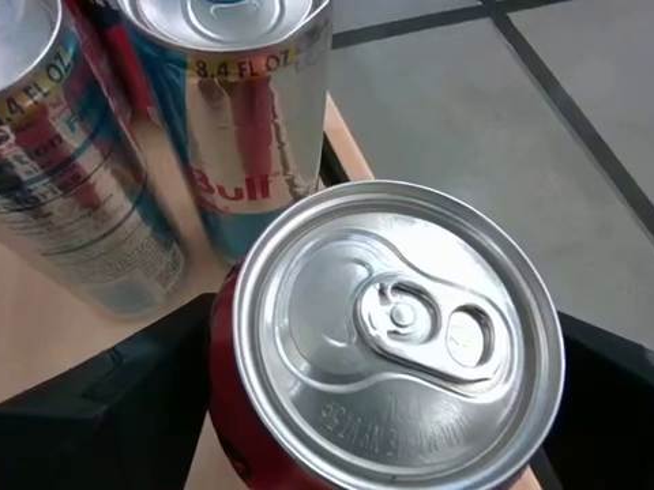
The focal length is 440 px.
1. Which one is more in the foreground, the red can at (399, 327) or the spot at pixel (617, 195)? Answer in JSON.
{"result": "red can at (399, 327)"}
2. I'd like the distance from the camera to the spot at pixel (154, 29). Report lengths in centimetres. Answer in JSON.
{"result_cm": 9.7}
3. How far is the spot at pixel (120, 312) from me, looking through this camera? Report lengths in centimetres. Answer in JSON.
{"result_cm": 18.6}
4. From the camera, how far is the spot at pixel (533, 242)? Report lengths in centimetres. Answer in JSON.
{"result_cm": 122.9}
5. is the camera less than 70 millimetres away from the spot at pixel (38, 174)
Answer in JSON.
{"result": false}
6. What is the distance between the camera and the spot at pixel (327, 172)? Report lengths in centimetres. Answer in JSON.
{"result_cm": 25.9}
